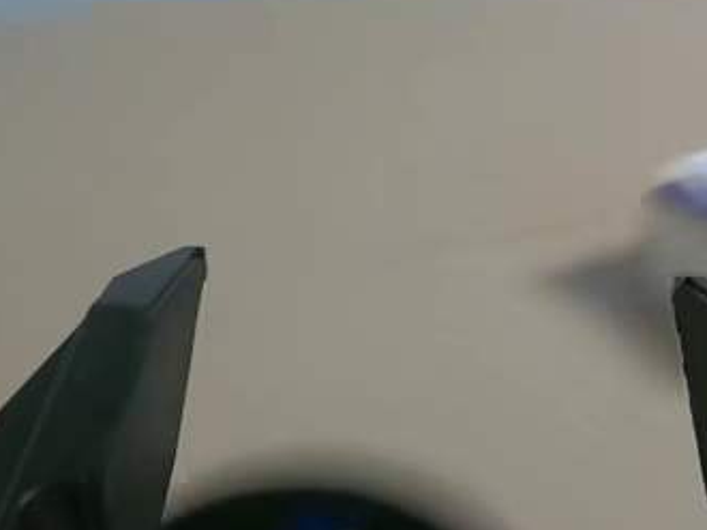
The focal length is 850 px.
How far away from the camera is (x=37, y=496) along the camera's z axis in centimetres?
7.8

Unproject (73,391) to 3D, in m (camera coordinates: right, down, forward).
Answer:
(-0.029, 0.013, 0.090)

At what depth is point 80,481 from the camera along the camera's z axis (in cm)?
7.9

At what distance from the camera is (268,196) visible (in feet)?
1.783

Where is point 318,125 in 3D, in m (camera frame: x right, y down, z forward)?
(-0.026, -0.106, 0.639)

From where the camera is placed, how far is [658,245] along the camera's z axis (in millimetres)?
433

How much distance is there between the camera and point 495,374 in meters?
0.379

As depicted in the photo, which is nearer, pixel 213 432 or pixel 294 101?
pixel 213 432

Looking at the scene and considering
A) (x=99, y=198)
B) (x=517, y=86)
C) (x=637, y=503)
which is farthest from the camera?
(x=517, y=86)

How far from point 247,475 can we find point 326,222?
202mm

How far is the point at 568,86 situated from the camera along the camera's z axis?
0.670 m

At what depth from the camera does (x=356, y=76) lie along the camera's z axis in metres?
0.728

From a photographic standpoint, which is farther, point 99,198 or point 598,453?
point 99,198

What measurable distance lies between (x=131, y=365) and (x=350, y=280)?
14.18 inches

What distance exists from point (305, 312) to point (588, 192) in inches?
8.00

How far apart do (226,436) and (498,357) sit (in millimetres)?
128

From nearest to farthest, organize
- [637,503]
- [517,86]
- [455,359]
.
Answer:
[637,503] → [455,359] → [517,86]

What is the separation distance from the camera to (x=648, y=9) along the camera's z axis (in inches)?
33.60

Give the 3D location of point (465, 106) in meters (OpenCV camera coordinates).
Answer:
(0.087, -0.123, 0.651)

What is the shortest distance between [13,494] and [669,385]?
1.102ft

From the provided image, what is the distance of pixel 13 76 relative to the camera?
78.2 centimetres

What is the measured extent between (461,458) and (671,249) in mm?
170
